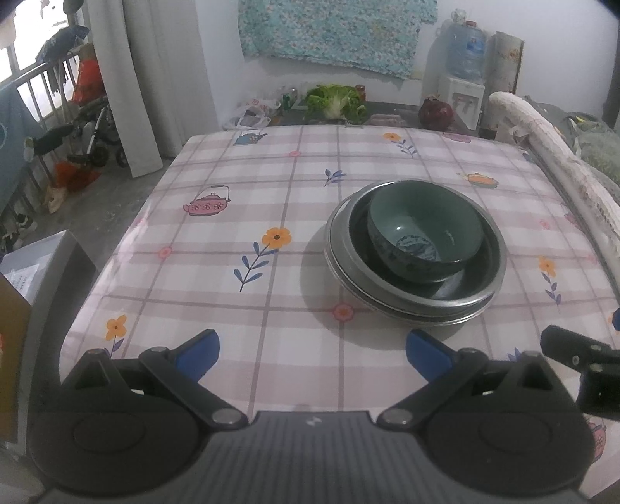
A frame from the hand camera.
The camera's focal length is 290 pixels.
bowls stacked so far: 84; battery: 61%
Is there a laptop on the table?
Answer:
No, there isn't.
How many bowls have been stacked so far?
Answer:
84 bowls
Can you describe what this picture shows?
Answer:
An open black gripper with blue pads faces a table with a checked floral cloth and a stack of metal bowls with a green bowl on top, with leafy vegetables, a water dispenser and a balcony in the background.
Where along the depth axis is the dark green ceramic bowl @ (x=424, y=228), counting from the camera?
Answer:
Roughly 11.9 inches.
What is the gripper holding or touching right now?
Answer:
The gripper isn't holding anything; its jaws are open and empty.
